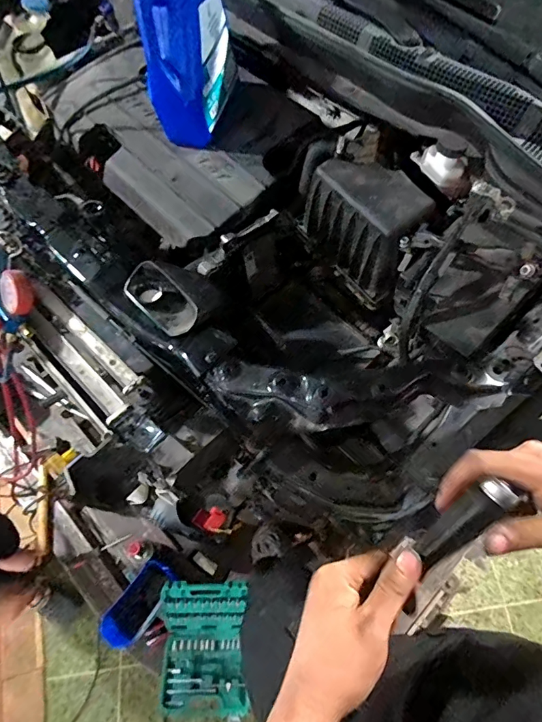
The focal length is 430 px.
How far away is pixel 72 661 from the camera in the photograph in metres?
1.631

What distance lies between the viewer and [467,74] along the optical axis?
68.7cm

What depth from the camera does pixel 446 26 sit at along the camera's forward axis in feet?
2.308

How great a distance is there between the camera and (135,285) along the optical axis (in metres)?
0.715

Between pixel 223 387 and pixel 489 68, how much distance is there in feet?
2.257

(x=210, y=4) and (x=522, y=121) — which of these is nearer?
(x=522, y=121)

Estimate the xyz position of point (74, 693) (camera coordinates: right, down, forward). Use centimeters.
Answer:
(-69.0, 117.8, 158.7)

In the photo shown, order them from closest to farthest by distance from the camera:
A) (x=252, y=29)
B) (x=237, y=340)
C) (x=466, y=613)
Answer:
(x=237, y=340)
(x=252, y=29)
(x=466, y=613)

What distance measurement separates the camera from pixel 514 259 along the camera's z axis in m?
0.575

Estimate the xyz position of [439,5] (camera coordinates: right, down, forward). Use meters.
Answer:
(0.283, -0.596, 0.698)

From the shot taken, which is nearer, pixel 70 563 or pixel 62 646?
pixel 70 563

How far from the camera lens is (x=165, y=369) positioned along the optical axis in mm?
709

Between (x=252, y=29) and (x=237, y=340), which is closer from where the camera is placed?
(x=237, y=340)

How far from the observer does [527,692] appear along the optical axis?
1.081 ft

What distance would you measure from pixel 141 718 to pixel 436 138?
1942mm

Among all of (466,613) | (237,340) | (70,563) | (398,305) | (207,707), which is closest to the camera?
(237,340)

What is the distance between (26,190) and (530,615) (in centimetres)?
210.1

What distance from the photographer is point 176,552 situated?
1373 mm

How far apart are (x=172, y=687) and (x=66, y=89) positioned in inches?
59.23

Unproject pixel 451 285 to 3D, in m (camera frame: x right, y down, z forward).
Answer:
(0.287, -0.121, 0.665)

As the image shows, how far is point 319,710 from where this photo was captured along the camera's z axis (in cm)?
29.3

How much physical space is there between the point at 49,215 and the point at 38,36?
1.939 ft

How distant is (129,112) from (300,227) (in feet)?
1.545
